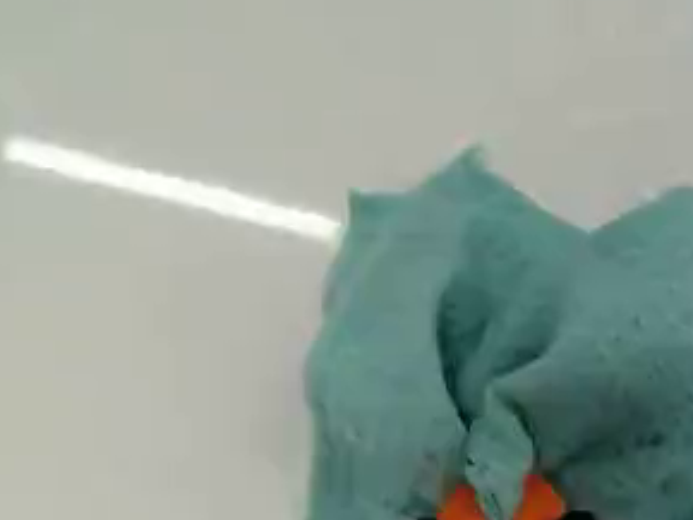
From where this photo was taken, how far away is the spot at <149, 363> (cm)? It's 25.6 cm away.
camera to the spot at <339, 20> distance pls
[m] It's roughly 0.310 m from the lens.
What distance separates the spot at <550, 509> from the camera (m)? Depth: 0.113 m.
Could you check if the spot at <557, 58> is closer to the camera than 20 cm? no
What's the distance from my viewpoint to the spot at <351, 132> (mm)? Looks like 281 mm.
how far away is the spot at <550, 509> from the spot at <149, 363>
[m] They're about 0.188 m apart.
